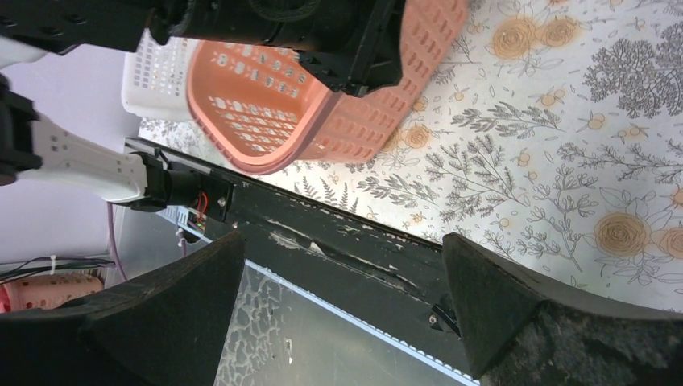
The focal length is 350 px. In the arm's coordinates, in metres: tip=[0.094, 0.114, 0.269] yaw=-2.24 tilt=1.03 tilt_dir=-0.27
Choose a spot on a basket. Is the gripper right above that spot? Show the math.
Basket: at (274, 118)
Spot straight below the gripper: (483, 221)
Offset right in the image ≈ -0.245 m
Offset up in the image ≈ 0.134 m
Image right, in the arm's axes = (cos(yaw), sin(yaw)) = (cos(-2.24), sin(-2.24)) = (-0.620, -0.784)
Image up, in the arm's axes = (-sin(yaw), cos(yaw)) = (0.784, -0.620)
Move = offset right × image right + offset up × image up = -0.245 × (-0.620, -0.784) + 0.134 × (0.784, -0.620) = (0.257, 0.109) m
Goal = tip + move = (0.094, 0.114) + (0.257, 0.109) = (0.351, 0.223) m
Length of the move = √(0.257² + 0.109²) = 0.279 m
Lined up (within 0.02 m)? 0.279 ≥ 0.02, so no
